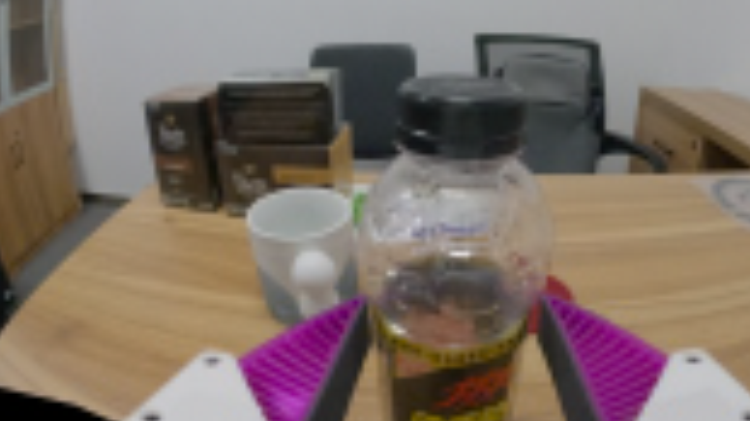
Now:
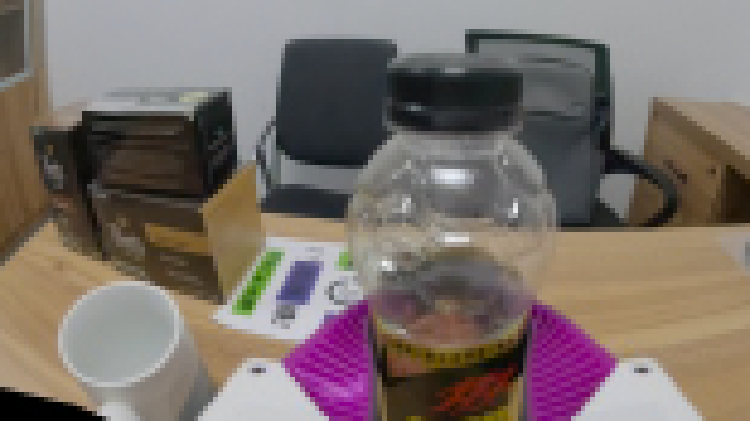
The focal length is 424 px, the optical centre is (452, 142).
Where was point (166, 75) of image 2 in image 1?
[194, 82]
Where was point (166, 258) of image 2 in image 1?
hidden
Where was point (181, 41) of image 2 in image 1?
[208, 50]
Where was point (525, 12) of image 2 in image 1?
[524, 16]
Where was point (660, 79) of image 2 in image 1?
[648, 72]
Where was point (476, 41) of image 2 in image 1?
[484, 44]
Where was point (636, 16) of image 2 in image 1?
[624, 16]
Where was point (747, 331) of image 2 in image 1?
[712, 233]
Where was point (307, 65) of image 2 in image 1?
[334, 68]
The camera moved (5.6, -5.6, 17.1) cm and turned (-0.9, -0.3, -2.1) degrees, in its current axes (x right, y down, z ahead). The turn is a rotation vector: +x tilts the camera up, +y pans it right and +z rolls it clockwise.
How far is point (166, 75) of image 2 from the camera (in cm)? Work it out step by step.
In image 1: (194, 82)
Lens distortion: too large to triangulate
Depth: about 144.8 cm
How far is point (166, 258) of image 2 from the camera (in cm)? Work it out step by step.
In image 1: hidden, so can't triangulate
Depth: about 29.2 cm
